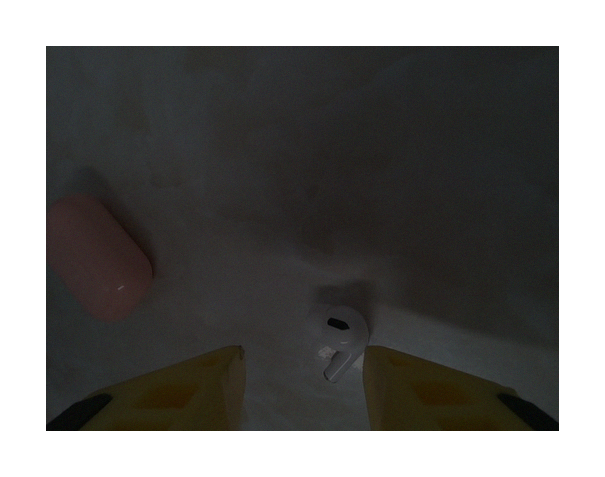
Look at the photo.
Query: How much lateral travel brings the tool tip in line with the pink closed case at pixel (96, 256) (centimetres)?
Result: left 9.1
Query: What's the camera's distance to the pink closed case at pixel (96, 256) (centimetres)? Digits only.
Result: 13.7
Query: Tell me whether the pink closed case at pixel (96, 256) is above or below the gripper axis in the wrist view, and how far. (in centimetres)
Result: up 0.7
